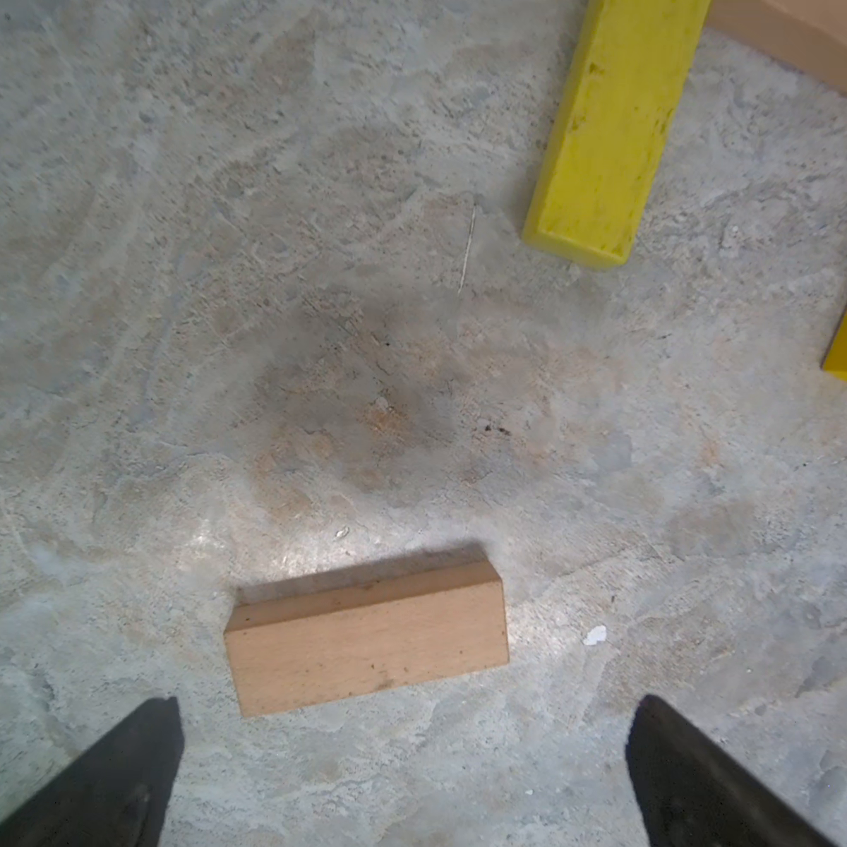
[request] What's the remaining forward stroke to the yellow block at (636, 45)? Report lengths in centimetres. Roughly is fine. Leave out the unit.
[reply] 9
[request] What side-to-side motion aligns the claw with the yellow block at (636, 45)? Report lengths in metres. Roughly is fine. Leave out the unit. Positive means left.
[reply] -0.06
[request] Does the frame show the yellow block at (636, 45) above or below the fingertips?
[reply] above
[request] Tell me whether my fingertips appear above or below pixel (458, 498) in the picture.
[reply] below
